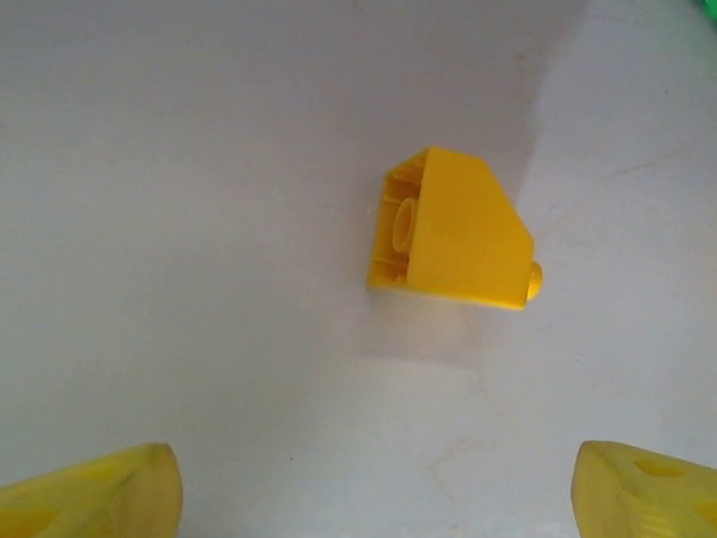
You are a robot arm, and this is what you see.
Give me the range from the camera to the spot at x=561, y=414. No need to be exact. Use a full sentence.
By my estimate, the spot at x=561, y=414 is 6 in from the camera.
How much distance separates the camera from the yellow sloped lego at x=458, y=230? No need to be exact. Use a full sentence.
The yellow sloped lego at x=458, y=230 sits 5 in from the camera.
Give me the range from the camera to the spot at x=334, y=406. No need to be exact. Use a full sentence.
The z-distance from the camera to the spot at x=334, y=406 is 6 in.
